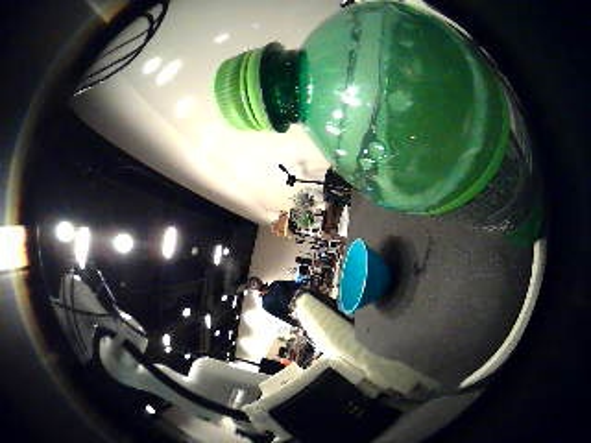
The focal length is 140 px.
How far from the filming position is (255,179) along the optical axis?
1.68m

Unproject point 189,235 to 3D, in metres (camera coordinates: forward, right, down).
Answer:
(3.227, -2.886, 0.463)

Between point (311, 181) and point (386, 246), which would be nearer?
point (386, 246)

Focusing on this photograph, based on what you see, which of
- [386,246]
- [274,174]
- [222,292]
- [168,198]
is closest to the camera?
[386,246]

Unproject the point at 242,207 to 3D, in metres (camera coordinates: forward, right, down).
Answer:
(3.610, -1.401, -0.289)

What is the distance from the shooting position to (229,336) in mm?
4871

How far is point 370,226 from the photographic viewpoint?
439 millimetres

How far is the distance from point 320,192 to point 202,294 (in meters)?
4.71

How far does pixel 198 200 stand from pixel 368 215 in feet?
13.62

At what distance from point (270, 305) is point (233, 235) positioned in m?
3.81

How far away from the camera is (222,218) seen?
437.7 centimetres

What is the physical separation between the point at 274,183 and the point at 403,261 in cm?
161.7

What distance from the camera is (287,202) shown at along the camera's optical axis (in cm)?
227.9

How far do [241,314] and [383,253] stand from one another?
765.3 centimetres

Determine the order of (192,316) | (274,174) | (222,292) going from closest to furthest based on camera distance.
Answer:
(274,174) → (192,316) → (222,292)

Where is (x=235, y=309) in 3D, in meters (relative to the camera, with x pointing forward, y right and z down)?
(5.490, -2.784, 4.250)

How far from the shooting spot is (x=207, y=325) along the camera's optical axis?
3333mm

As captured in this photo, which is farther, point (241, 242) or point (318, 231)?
point (241, 242)

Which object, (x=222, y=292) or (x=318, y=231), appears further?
(x=222, y=292)

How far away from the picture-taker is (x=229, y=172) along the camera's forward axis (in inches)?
63.01

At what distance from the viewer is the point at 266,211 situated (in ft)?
10.86

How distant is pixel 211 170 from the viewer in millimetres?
1646

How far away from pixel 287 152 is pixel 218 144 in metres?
0.64
